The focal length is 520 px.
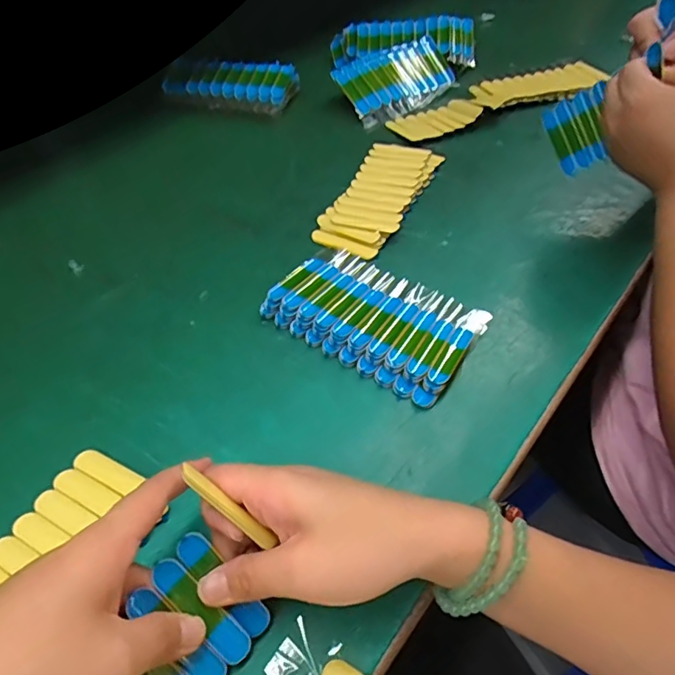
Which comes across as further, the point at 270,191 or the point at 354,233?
the point at 270,191

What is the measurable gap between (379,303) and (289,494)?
200 millimetres

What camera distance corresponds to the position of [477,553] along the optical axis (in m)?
0.241

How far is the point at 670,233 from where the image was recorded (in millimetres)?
380

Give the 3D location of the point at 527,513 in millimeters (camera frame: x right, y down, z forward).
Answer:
(299, 277, 814)

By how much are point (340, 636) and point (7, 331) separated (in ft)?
1.111

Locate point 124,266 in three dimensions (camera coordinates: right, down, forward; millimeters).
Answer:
(-185, -62, 452)

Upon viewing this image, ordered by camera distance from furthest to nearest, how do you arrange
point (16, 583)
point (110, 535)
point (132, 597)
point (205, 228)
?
point (205, 228), point (132, 597), point (110, 535), point (16, 583)

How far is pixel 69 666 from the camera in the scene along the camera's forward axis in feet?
0.590

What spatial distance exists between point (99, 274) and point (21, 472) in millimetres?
186

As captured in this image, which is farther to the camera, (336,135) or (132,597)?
(336,135)

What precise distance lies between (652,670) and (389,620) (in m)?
0.133

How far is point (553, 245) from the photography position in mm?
475

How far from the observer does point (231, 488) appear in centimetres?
25.7

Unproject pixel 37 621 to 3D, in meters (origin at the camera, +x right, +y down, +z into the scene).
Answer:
(-0.104, 0.099, 0.180)

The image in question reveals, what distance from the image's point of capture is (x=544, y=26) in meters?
1.114

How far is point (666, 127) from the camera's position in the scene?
1.221ft

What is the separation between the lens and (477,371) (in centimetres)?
37.6

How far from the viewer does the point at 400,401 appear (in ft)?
1.185

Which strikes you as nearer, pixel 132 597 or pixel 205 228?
pixel 132 597

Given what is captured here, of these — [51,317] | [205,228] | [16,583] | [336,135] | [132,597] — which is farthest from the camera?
[336,135]

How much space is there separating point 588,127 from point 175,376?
1.355 ft

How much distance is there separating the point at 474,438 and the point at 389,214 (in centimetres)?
22.7
